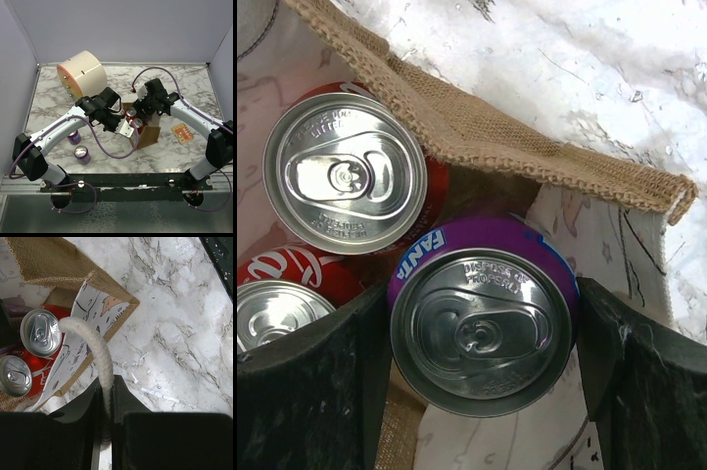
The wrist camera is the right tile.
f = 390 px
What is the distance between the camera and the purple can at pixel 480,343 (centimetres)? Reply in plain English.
I'd estimate 11.4 cm.
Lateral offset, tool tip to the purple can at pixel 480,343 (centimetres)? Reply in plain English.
Roughly 0.1 cm to the left for the purple can at pixel 480,343.
